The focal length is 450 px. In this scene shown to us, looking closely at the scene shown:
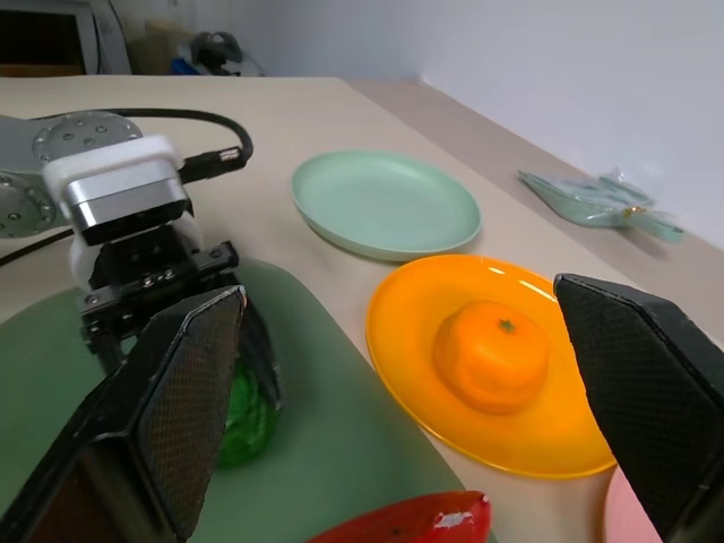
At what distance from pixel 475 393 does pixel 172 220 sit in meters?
0.193

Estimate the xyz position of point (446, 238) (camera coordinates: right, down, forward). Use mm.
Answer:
(90, -33, 448)

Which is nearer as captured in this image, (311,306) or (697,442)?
(697,442)

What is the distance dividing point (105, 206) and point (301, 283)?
189 millimetres

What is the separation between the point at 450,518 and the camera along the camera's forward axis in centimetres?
17.3

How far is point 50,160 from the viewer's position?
0.676 feet

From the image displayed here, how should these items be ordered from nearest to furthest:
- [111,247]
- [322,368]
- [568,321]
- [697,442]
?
[697,442] < [568,321] < [111,247] < [322,368]

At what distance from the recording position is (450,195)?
510mm

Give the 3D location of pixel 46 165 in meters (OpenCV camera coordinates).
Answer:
(-0.132, -0.045, 0.187)

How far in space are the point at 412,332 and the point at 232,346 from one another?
24.7 cm

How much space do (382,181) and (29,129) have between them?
0.361 metres

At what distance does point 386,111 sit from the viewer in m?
0.741

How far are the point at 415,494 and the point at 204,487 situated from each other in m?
0.192

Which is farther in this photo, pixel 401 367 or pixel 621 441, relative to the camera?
pixel 401 367

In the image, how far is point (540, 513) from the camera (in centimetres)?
24.0

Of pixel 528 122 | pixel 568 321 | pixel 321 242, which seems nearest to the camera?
pixel 568 321

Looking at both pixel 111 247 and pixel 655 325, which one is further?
pixel 111 247

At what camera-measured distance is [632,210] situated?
533mm

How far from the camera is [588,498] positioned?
0.251 m

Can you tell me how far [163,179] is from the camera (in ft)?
0.632

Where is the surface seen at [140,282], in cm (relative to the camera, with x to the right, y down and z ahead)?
(-9.4, 0.5, 19.4)

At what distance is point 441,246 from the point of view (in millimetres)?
433

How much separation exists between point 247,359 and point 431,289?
19.0 cm
